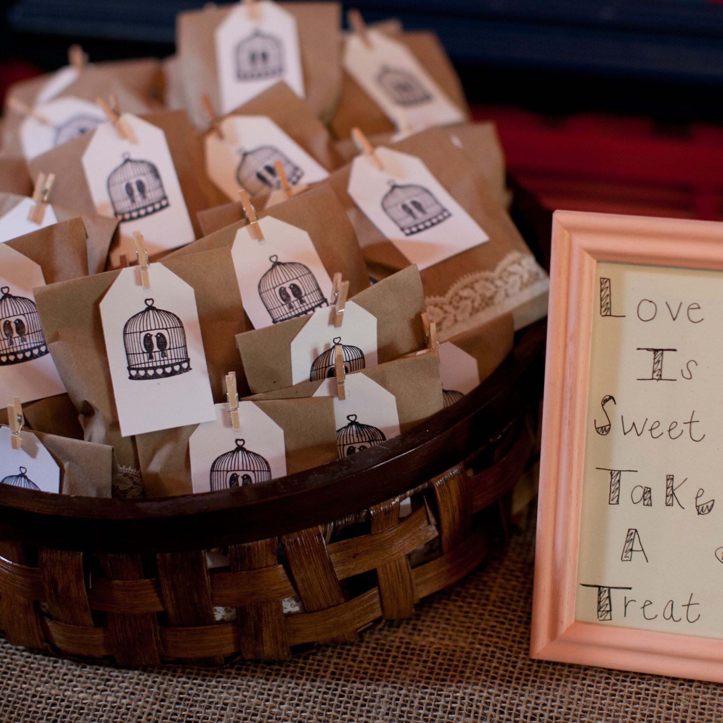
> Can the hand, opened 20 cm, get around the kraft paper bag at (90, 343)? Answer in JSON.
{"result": true}
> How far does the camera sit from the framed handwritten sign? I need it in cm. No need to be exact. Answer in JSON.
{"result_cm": 57}
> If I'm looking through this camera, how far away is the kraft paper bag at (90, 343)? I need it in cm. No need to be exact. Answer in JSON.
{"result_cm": 59}
